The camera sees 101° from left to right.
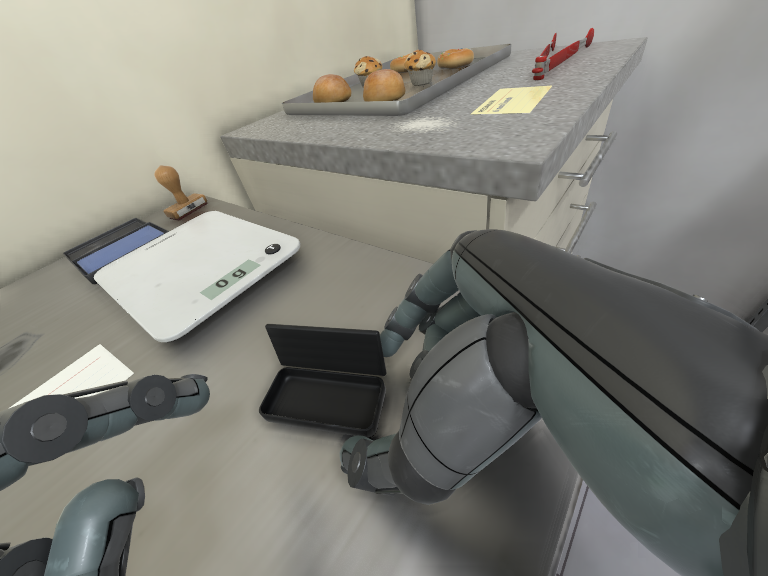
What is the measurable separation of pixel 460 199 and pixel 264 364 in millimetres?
268

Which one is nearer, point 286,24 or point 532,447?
point 532,447

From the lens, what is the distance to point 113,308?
357mm

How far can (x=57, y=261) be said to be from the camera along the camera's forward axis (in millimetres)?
476

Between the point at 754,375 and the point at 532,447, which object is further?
the point at 532,447

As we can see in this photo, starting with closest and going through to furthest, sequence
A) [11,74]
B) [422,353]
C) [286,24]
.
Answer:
[422,353] → [11,74] → [286,24]

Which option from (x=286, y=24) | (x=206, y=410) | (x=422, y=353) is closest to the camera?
(x=422, y=353)

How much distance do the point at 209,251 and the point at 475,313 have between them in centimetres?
33.7

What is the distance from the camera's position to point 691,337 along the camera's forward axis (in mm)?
55

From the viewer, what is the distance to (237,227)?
0.415m

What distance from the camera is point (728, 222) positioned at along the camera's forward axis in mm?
782

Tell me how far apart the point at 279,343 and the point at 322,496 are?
0.099 m

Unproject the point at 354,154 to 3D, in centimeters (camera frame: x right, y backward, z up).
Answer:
(-3.9, -42.0, 17.6)

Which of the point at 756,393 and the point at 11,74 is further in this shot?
the point at 11,74

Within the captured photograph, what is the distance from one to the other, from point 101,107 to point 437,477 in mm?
658

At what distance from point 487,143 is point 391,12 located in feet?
2.527

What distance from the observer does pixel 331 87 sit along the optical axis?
585mm

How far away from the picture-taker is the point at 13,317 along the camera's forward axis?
0.379 meters

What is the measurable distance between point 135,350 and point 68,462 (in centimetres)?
9.9

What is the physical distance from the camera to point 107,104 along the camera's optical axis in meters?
0.475

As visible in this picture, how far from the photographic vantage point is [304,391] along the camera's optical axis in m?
0.232

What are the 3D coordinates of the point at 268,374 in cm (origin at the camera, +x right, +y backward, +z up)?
(-9.1, -25.1, -6.8)

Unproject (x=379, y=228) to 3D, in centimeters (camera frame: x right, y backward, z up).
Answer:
(-0.7, -48.3, 9.0)
